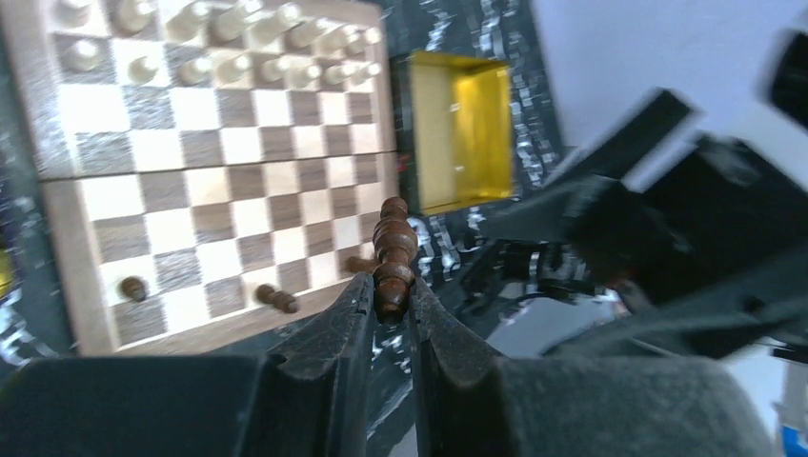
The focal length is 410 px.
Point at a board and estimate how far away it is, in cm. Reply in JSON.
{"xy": [217, 178], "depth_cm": 31.8}
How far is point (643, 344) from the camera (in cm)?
17.1
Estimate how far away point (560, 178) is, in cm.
21.8
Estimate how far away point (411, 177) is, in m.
0.426
